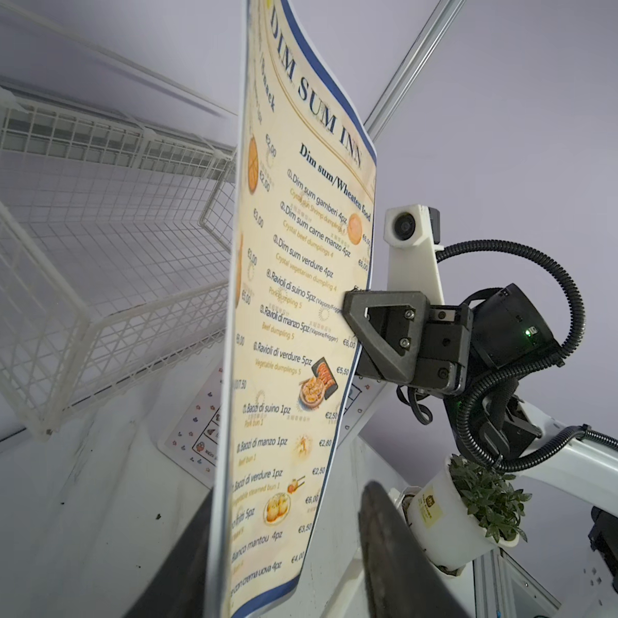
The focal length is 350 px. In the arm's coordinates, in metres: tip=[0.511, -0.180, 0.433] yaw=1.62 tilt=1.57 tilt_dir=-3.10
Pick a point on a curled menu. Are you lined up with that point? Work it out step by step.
Curled menu: at (302, 252)
Spot straight below the gripper: below the picture
Gap right in the picture ≈ -0.013 m
Gap up in the picture ≈ 0.123 m
Picture right, in the arm's axes = (cos(yaw), sin(yaw)) = (cos(1.62), sin(1.62)) = (-0.049, 0.999)
Picture up, in the arm's axes = (-sin(yaw), cos(yaw)) = (-0.999, -0.049)
Move = gap right · picture right + gap up · picture up = -0.013 · (-0.049, 0.999) + 0.123 · (-0.999, -0.049) = (-0.122, -0.019) m
New position = tip + move = (0.511, -0.180) + (-0.122, -0.019) = (0.389, -0.199) m
Length of the move = √((-0.122)² + (-0.019)²) = 0.123 m
Lined up (within 0.02 m)? 0.123 ≥ 0.02, so no
